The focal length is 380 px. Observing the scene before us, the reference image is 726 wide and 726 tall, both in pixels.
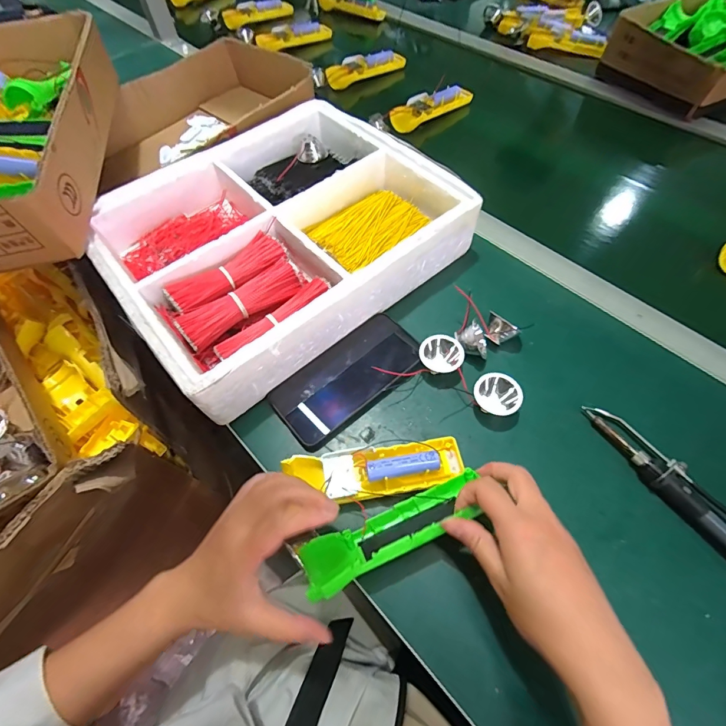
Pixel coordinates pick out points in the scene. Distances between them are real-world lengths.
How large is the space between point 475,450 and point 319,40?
2.985 feet

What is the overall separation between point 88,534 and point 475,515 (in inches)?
15.03

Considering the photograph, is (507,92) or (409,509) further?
(507,92)

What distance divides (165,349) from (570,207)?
1.505 m

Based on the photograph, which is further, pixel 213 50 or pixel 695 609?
pixel 213 50

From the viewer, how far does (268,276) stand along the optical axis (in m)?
0.423

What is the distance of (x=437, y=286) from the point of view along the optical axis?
0.475 metres

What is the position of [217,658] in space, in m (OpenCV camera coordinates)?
(-0.137, 0.278, 0.361)

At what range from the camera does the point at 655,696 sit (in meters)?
0.214

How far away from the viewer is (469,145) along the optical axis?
1.324 metres

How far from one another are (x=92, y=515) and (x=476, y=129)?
1451 mm

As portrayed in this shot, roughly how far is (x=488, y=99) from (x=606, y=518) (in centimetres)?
131.6

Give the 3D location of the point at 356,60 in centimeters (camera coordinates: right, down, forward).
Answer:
(-1.1, -56.2, 71.3)

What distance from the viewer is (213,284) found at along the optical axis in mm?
414

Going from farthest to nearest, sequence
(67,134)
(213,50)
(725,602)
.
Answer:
(213,50)
(67,134)
(725,602)

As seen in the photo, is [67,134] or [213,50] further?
[213,50]

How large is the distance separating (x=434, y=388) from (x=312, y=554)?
0.200 metres

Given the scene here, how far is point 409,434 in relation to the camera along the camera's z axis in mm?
389

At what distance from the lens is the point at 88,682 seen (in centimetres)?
27.0

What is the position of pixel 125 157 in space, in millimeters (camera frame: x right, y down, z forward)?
(-394, -340, 636)

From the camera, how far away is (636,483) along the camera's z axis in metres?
0.353

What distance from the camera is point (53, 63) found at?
572 mm

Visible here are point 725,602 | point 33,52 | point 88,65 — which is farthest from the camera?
point 33,52
